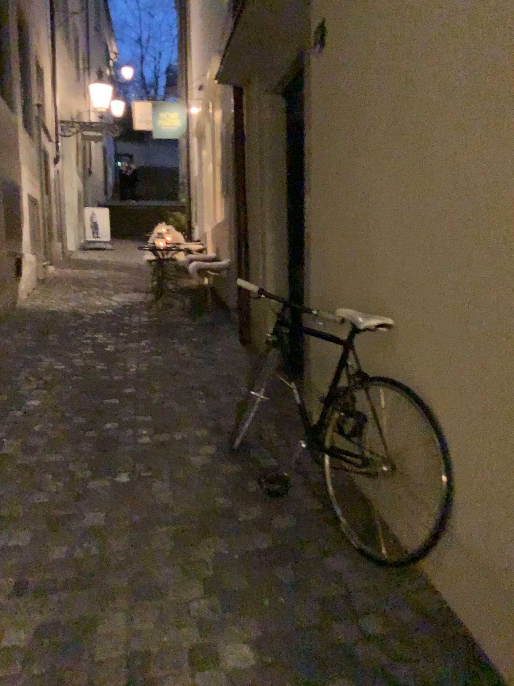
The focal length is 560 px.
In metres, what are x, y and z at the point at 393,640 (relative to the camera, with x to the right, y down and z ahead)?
(0.41, 0.91, 1.67)

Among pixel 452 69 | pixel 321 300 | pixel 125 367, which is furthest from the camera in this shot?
pixel 125 367

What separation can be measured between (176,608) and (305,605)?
0.42 m

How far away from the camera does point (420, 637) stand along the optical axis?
168 centimetres

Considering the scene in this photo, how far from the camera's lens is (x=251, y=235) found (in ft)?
15.1

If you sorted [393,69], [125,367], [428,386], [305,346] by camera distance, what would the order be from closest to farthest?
[428,386]
[393,69]
[305,346]
[125,367]

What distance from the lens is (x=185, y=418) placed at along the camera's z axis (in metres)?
3.44

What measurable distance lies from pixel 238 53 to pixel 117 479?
311cm

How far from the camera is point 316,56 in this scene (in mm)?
3008

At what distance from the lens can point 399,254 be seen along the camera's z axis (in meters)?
2.11

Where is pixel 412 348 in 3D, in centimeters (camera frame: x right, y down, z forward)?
(56, 5, 203)

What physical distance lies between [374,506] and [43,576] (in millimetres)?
1293

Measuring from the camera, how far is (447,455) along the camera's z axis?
1.81 metres

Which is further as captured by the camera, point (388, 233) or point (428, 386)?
point (388, 233)

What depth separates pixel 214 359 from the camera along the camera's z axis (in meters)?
4.72

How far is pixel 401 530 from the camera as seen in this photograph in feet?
6.97

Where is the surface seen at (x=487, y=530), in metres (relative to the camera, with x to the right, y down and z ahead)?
(0.66, 0.55, 1.59)

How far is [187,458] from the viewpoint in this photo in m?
2.89

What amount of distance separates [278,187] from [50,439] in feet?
8.33

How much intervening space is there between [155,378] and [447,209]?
9.54ft

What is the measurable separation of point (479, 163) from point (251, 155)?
10.1 feet

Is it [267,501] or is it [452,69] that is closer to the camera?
[452,69]

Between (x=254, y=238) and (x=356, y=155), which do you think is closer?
(x=356, y=155)
